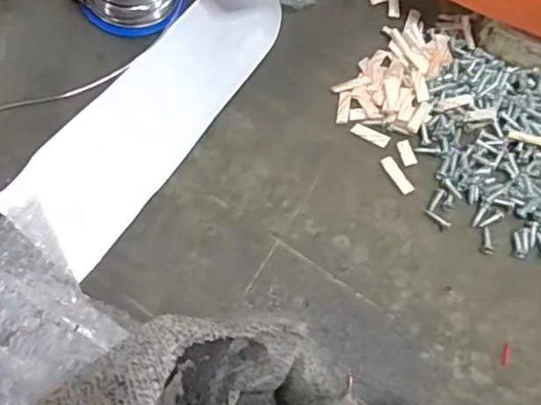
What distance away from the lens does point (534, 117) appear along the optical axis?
0.332 metres

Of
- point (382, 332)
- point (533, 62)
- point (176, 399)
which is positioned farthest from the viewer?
point (533, 62)

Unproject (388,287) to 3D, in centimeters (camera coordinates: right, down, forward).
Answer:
(5.7, 4.1, 30.0)

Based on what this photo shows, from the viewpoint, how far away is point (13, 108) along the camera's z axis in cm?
29.4

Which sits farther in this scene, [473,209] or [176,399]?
[473,209]

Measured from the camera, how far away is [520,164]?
1.066ft

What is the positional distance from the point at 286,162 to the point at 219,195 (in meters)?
0.042

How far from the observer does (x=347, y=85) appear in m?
0.326

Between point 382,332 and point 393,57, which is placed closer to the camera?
point 382,332

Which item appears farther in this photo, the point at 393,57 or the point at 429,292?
the point at 393,57

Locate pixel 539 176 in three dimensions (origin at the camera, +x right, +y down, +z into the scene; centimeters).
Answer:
(14.1, -1.5, 32.2)

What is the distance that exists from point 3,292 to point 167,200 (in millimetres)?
89

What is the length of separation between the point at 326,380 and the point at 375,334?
0.352ft

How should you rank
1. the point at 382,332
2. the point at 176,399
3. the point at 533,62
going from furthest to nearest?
1. the point at 533,62
2. the point at 382,332
3. the point at 176,399

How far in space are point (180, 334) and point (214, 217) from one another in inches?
4.71

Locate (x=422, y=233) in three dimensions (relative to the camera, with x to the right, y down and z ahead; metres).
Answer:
(0.077, 0.015, 0.309)

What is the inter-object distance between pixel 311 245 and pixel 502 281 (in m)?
0.097

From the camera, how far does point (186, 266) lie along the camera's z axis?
28.6 cm

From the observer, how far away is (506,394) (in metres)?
0.292

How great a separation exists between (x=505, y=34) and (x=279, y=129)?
136 millimetres

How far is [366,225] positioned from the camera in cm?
30.7

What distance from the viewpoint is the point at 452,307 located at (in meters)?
0.300

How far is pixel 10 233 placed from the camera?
26.0 centimetres
